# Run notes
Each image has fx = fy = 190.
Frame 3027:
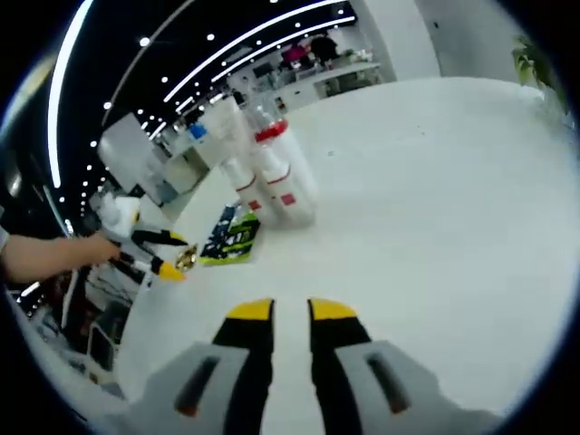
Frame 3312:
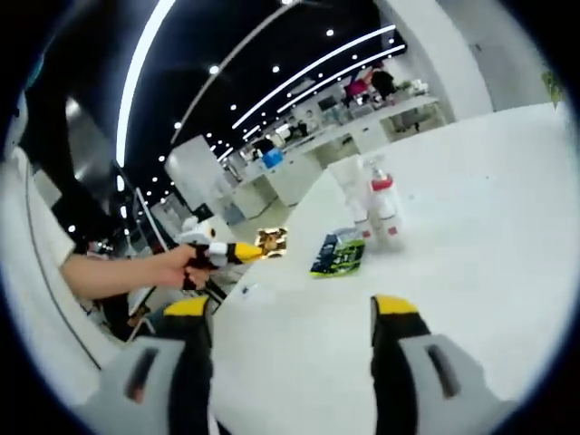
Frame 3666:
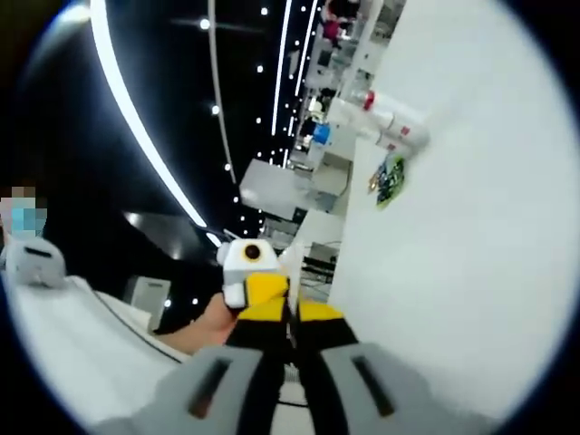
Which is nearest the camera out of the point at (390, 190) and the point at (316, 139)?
The point at (390, 190)

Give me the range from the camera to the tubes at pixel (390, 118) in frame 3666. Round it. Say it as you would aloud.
Twenty-six centimetres

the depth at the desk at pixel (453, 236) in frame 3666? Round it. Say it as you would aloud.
Sixteen centimetres

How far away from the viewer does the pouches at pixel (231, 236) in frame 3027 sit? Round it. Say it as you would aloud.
Thirty-one centimetres

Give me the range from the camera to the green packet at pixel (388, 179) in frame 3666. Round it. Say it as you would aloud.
Thirty-nine centimetres

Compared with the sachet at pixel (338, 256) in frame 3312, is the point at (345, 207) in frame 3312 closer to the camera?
No

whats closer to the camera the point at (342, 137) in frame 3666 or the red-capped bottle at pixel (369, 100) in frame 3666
The red-capped bottle at pixel (369, 100) in frame 3666

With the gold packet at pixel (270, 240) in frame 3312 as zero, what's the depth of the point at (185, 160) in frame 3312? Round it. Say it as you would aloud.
Three hundred sixty-three centimetres

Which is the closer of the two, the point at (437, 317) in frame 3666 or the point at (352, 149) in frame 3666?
The point at (437, 317) in frame 3666

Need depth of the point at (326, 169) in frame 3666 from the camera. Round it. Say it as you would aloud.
Three hundred eighty centimetres

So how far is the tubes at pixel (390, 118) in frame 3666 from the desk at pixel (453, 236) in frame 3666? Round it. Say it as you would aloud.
Twenty-one centimetres

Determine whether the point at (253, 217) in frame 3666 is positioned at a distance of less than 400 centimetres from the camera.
No

